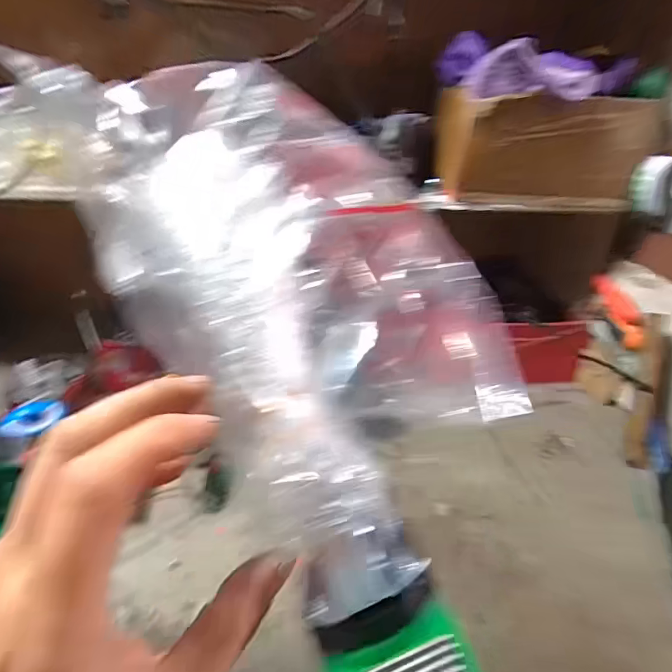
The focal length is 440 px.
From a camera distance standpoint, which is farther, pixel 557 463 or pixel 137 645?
pixel 557 463

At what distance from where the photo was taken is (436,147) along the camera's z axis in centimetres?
61.1

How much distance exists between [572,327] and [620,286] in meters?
0.088

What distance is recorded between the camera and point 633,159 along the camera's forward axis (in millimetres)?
550

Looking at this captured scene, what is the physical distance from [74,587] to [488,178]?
60.3 centimetres

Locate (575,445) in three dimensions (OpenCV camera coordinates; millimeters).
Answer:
(329, 151, 602)

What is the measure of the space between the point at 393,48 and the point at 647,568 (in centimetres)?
83.7

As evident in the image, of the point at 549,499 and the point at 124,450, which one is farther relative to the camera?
the point at 549,499

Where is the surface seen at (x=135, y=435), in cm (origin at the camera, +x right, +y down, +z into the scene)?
(-5.9, 2.9, 12.8)

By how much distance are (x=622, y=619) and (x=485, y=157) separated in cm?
52.1

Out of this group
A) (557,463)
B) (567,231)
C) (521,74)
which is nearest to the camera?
(521,74)

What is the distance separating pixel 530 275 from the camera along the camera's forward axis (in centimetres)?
80.7

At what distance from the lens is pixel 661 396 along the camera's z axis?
594mm

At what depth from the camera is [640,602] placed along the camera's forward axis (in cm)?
41.3

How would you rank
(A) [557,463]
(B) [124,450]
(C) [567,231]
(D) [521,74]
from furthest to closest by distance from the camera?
(C) [567,231] > (A) [557,463] > (D) [521,74] > (B) [124,450]

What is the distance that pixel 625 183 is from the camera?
1.858 ft

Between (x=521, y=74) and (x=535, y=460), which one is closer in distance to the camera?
(x=521, y=74)

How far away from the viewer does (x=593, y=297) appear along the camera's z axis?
697 mm

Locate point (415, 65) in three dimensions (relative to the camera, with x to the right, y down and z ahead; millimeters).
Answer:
(140, -478, 773)

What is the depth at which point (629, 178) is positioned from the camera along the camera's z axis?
0.566 metres

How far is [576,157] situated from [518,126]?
8.9 centimetres

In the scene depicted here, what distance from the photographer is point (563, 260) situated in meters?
0.741

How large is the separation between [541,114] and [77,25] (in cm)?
62.8
